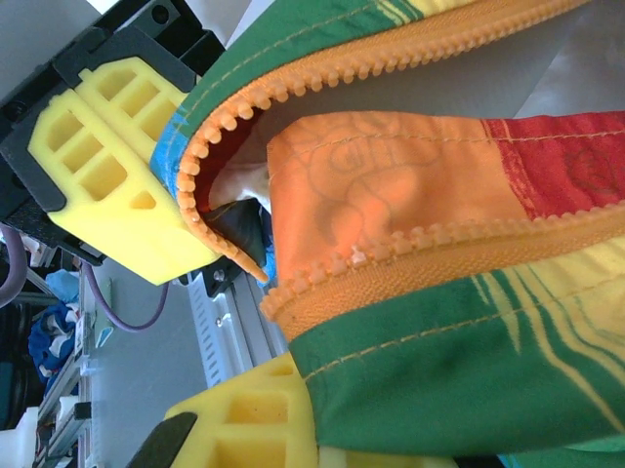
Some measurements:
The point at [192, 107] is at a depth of 7.3 centimetres.
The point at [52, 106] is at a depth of 10.7 centimetres.
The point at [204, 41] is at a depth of 14.9 centimetres.
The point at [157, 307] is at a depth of 52.3 centimetres.
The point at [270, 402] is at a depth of 7.0 centimetres.
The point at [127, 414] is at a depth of 56.0 centimetres.
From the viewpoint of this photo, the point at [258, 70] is 7.3 centimetres away.
